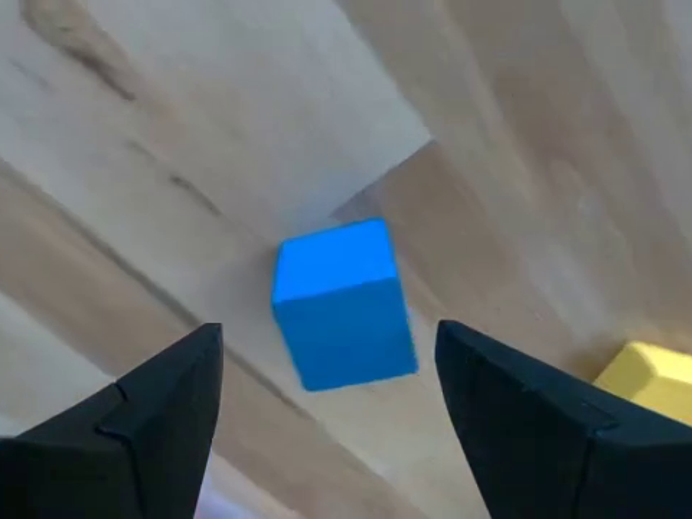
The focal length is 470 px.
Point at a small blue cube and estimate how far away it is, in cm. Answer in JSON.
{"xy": [336, 296], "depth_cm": 10.5}
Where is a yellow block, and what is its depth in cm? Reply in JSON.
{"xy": [686, 387], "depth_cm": 13.4}
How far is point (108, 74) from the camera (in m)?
0.114
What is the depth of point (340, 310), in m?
0.107
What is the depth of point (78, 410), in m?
0.066
